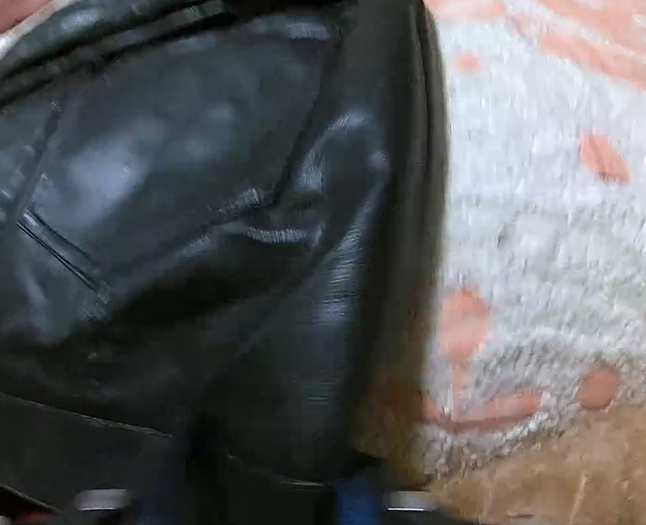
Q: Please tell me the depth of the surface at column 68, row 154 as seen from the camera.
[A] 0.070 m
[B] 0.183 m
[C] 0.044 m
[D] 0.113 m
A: [B]
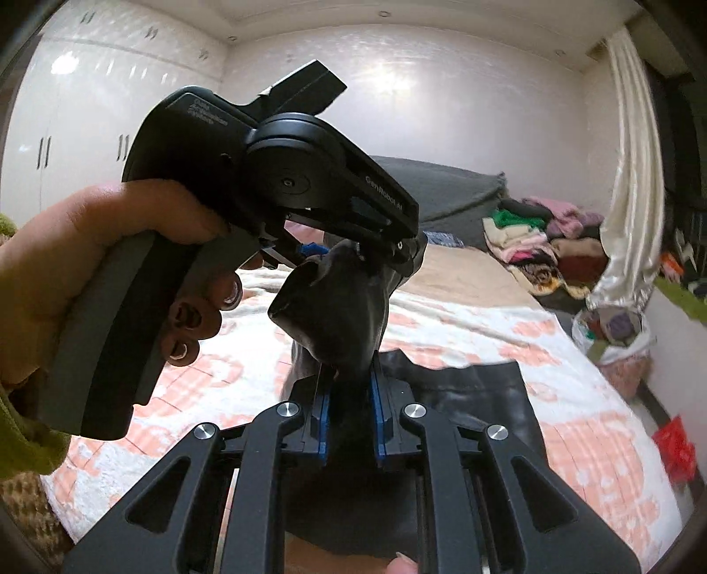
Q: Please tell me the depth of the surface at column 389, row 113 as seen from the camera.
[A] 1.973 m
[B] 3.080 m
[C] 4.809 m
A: [A]
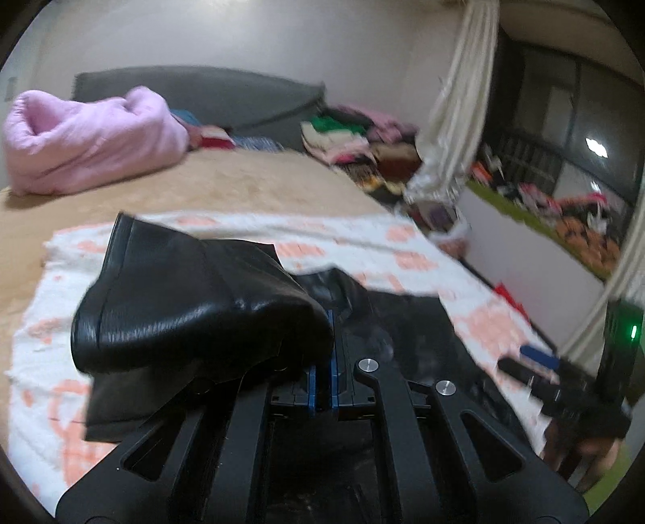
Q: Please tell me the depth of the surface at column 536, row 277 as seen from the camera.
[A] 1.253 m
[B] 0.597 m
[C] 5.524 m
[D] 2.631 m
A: [A]
